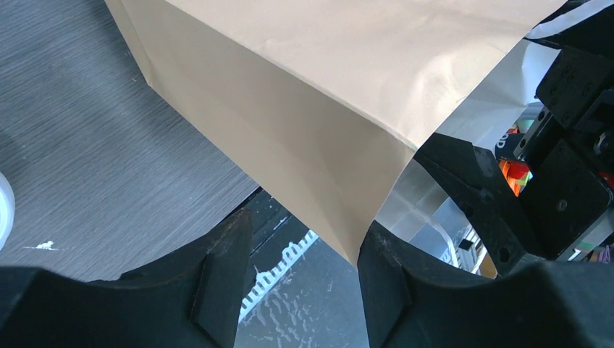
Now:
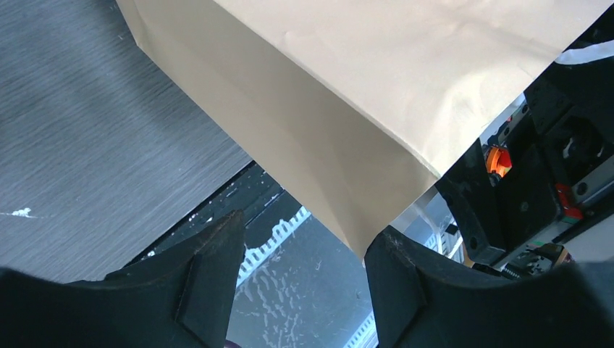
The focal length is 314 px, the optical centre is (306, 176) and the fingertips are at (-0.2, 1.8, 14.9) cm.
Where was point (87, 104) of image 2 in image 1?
[104, 142]
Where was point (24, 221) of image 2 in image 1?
[48, 253]
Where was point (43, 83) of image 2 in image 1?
[66, 125]
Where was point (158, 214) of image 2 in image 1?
[170, 242]
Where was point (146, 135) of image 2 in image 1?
[158, 168]
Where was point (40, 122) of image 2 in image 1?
[63, 160]
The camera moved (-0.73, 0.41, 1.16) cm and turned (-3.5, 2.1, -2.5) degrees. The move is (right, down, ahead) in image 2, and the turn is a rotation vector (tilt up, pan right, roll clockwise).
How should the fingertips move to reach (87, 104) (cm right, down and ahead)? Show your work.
Same point in image 1: (104, 142)
Lens distortion: small
Corrected for the turn = (104, 142) rotated by (3.5, -2.1, 2.5) degrees = (87, 112)
Disparity in y = 112 − 104 = 8 px, too small to triangulate
Depth by eye ≈ 26.3 cm
Right of the camera ≈ -18.7 cm
Down from the camera ≈ -6.1 cm
Offset = (right, down, depth) − fingertips = (-18.7, -6.1, 26.3) − (-0.2, 1.8, 14.9) = (-18.5, -7.9, 11.4) cm
If I closed now, would that point be between the fingertips? no
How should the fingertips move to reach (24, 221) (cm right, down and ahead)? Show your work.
Same point in image 1: (48, 253)
Lens distortion: small
Corrected for the turn = (48, 253) rotated by (3.5, -2.1, 2.5) degrees = (29, 223)
Disparity in x = 29 − 24 = 5 px, too small to triangulate
Depth by eye ≈ 25.8 cm
Right of the camera ≈ -23.5 cm
Down from the camera ≈ 3.8 cm
Offset = (right, down, depth) − fingertips = (-23.5, 3.8, 25.8) − (-0.2, 1.8, 14.9) = (-23.3, 2.0, 10.9) cm
If I closed now, would that point be between the fingertips? no
